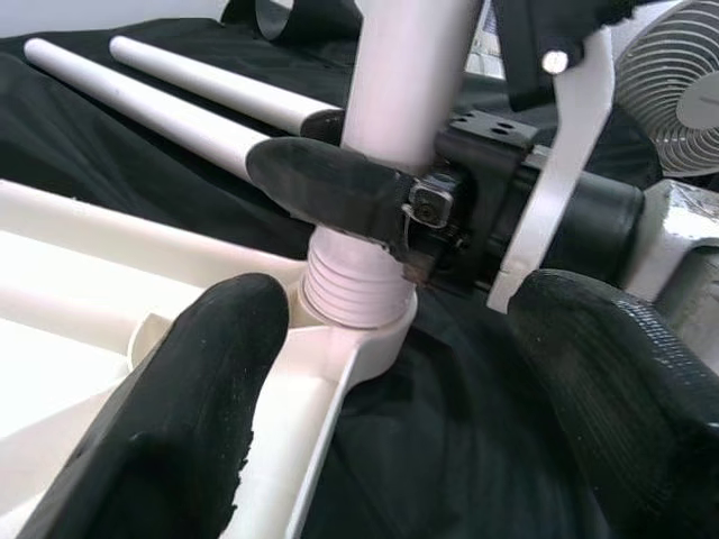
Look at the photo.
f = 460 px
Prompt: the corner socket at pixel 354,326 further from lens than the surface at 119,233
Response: no

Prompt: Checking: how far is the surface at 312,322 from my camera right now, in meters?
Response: 0.211 meters

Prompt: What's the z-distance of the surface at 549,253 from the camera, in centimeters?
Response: 14.8 centimeters

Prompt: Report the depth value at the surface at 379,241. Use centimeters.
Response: 15.5 centimeters

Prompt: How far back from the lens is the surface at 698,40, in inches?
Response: 18.2 inches

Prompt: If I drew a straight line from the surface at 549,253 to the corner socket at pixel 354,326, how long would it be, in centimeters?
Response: 9.2 centimeters

